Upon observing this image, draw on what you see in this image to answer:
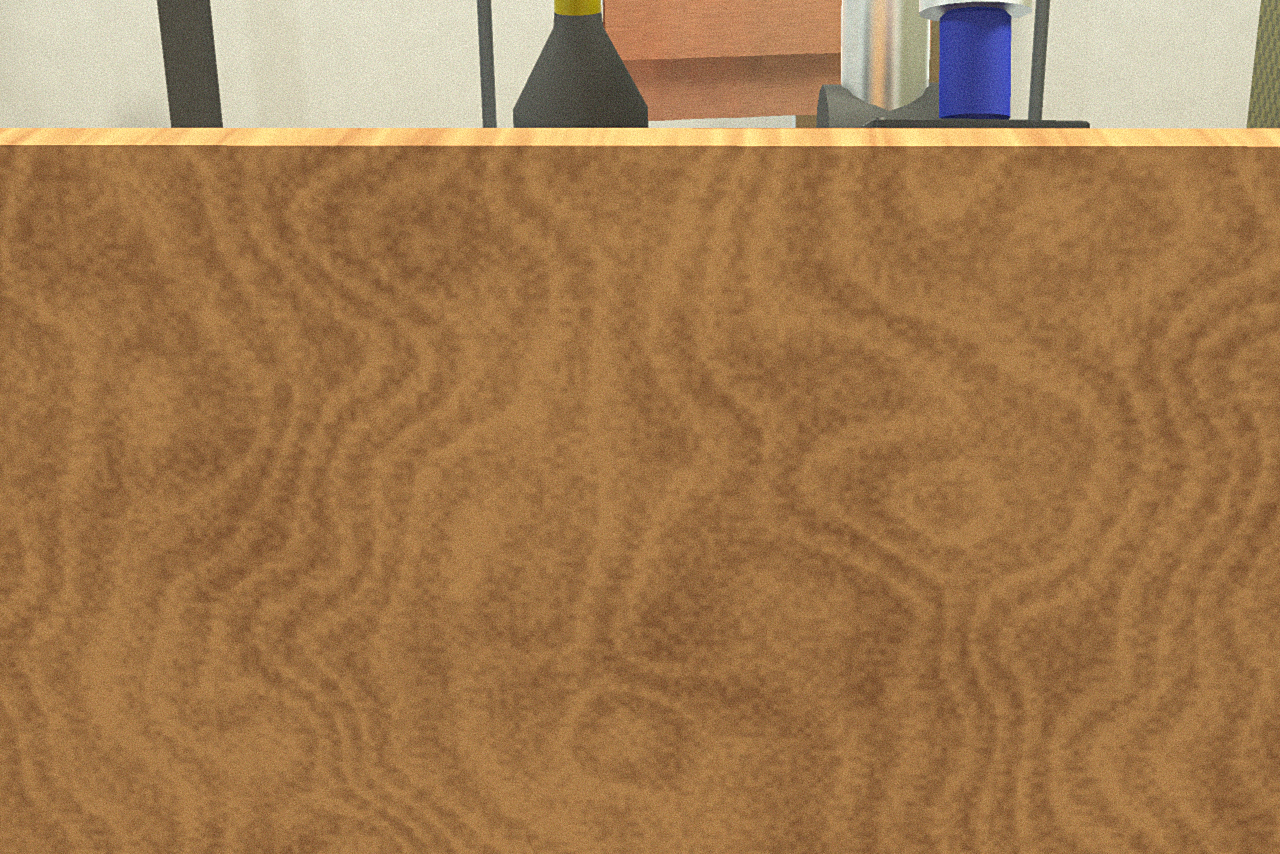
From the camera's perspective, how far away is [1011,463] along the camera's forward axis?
522mm

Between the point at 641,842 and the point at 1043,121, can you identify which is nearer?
the point at 641,842

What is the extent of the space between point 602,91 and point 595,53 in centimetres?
2.5

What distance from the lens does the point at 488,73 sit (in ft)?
5.225

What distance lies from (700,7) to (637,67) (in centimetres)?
7.9

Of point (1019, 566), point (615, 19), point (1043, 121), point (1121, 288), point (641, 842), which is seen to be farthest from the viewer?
point (615, 19)

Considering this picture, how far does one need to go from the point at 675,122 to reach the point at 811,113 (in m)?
2.588

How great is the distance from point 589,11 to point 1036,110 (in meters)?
0.636

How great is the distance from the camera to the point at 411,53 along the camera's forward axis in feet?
13.497

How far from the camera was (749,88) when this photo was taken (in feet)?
5.383

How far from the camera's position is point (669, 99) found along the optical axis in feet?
5.370

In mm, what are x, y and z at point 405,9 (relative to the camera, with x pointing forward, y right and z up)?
(4076, -520, 926)

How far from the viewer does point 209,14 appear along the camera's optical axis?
3219 millimetres

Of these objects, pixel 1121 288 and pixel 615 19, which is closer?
pixel 1121 288

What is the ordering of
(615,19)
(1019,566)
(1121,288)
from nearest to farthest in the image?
1. (1121,288)
2. (1019,566)
3. (615,19)

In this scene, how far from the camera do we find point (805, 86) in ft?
5.402

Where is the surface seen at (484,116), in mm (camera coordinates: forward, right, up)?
(1608, -136, 272)

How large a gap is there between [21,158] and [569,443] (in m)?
0.171

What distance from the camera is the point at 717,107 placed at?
5.400ft

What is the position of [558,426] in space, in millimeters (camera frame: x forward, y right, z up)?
(526, -23, 0)

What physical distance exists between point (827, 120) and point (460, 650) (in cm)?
84.2

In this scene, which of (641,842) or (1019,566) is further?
(641,842)

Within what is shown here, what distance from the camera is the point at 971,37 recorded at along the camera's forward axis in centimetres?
102.4
